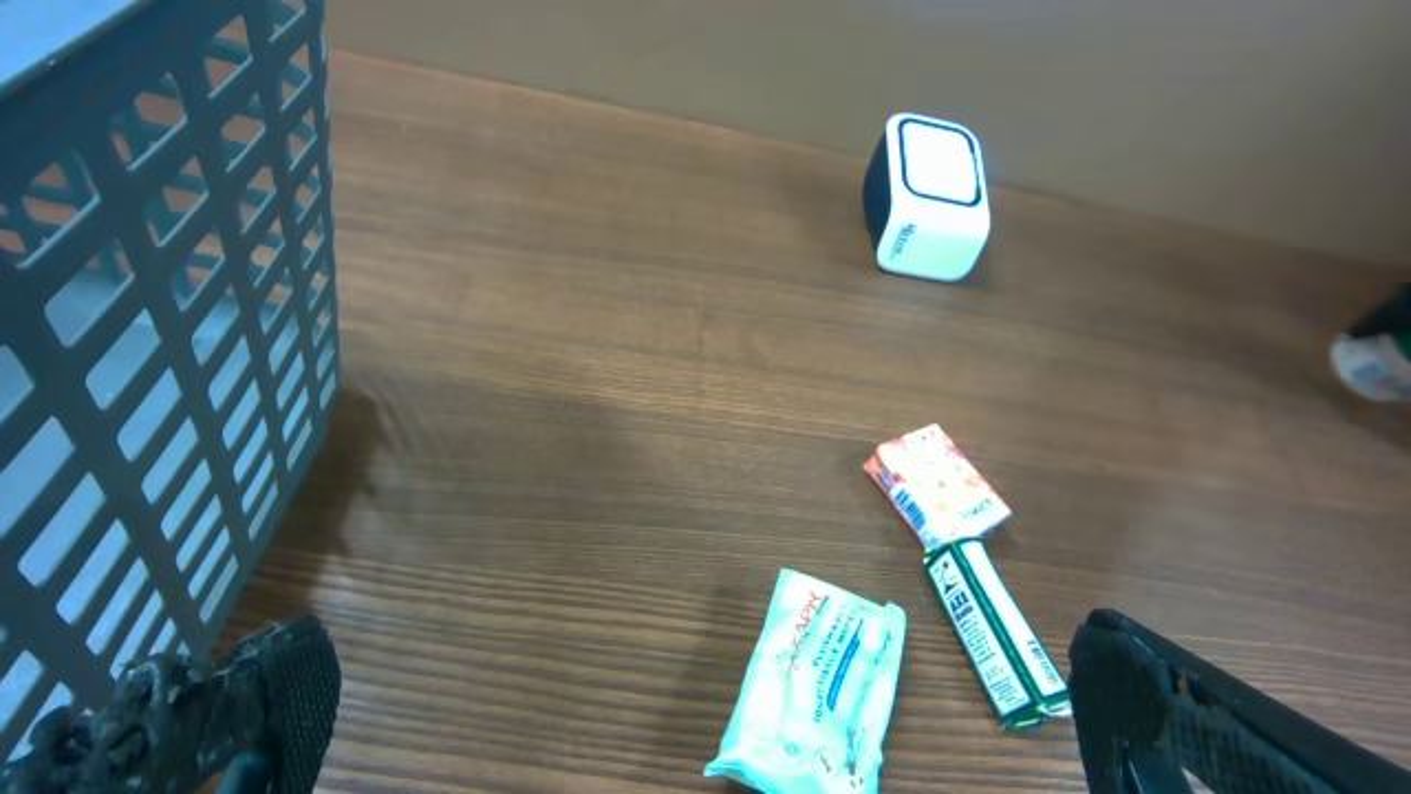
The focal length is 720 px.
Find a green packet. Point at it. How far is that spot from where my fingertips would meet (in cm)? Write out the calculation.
Where the fingertips would meet: pixel (702, 652), depth ≈ 9.5 cm
Green packet: pixel (1010, 662), depth ≈ 36.2 cm
Ahead = object depth − fingertip depth = 36.2 − 9.5 = 26.7 cm
Right of the fingertips ≈ 15.4 cm
Down from the fingertips ≈ 10.0 cm
Straight-line distance = √(ahead² + right² + down²) = √(26.7² + 15.4² + 10.0²) = 32.4 cm
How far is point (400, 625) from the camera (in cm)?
33.4
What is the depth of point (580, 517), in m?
0.392
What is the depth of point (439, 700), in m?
0.317
